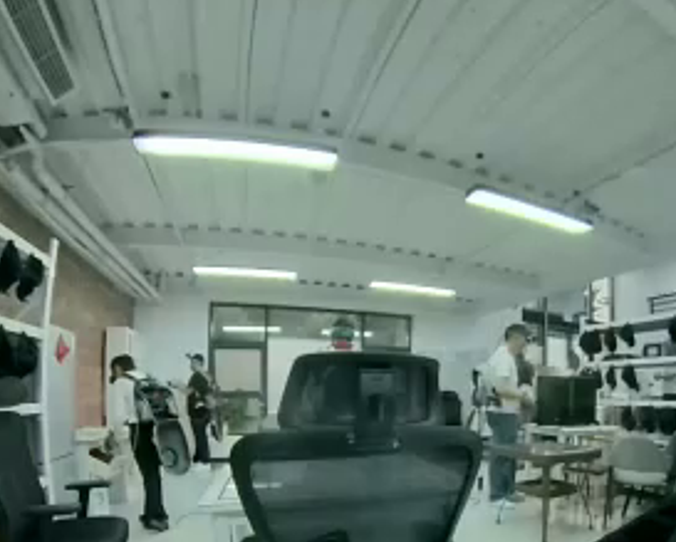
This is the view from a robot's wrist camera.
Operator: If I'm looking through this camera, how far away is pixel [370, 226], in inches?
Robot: 173.7 inches
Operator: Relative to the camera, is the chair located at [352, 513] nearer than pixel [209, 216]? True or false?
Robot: true
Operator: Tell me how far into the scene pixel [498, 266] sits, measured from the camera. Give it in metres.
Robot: 5.150 metres
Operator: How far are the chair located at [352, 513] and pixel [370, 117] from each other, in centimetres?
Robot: 258.9 centimetres
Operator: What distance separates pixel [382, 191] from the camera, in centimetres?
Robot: 368.0 centimetres
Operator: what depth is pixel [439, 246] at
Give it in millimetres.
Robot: 4770 millimetres
